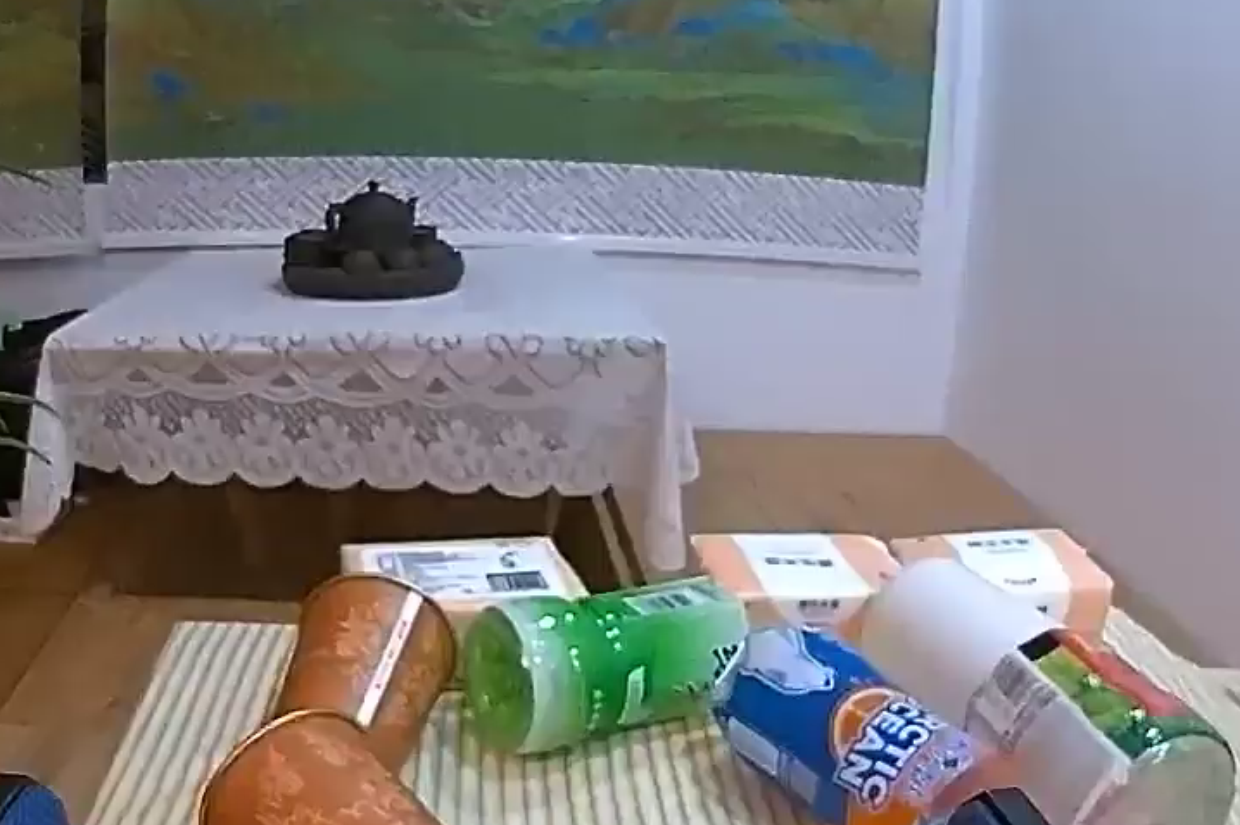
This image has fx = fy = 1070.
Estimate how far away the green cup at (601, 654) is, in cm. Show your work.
Physical size ≈ 6.1 cm
Edge pixels: (595, 595), (611, 736)
Apparent size = sqrt((611 - 595)^2 + (736 - 595)^2) = 142 px
Depth = focal length * physical size / apparent size = 1070 * 6.1 / 142 = 46.0 cm
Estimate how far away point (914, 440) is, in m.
1.93
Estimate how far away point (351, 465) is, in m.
1.20
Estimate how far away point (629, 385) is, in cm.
117.3
